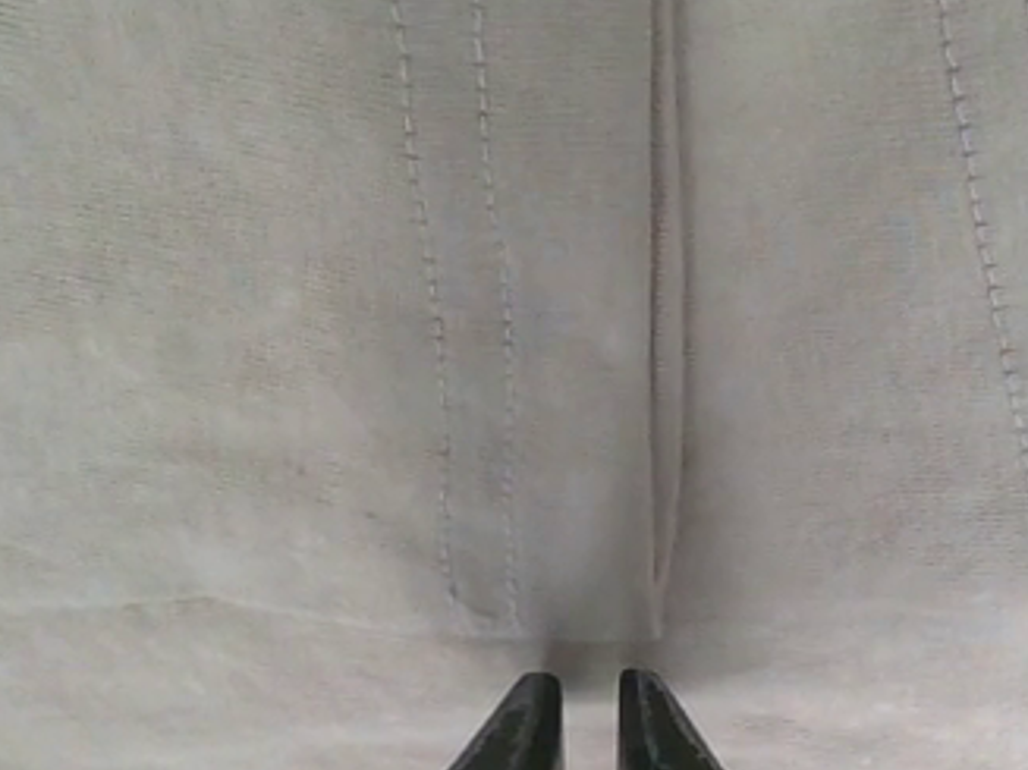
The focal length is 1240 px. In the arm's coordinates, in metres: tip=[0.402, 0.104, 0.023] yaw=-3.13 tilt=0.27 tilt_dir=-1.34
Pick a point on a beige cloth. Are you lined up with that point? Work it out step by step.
Beige cloth: at (275, 253)
Going straight down, the gripper lands at: (588, 690)
Gap right in the picture ≈ -0.029 m
Gap up in the picture ≈ 0.057 m
Picture right, in the arm's axes = (cos(yaw), sin(yaw)) = (cos(-3.13), sin(-3.13)) = (-1.000, -0.012)
Picture up, in the arm's axes = (-sin(yaw), cos(yaw)) = (0.012, -1.000)
Move = gap right × picture right + gap up × picture up = -0.029 × (-1.000, -0.012) + 0.057 × (0.012, -1.000) = (0.030, -0.057) m
Target = tip + move = (0.402, 0.104) + (0.030, -0.057) = (0.432, 0.047) m
Distance to move = √(0.030² + (-0.057)²) = 0.064 m
Lined up (within 0.02 m)? 0.064 ≥ 0.02, so no
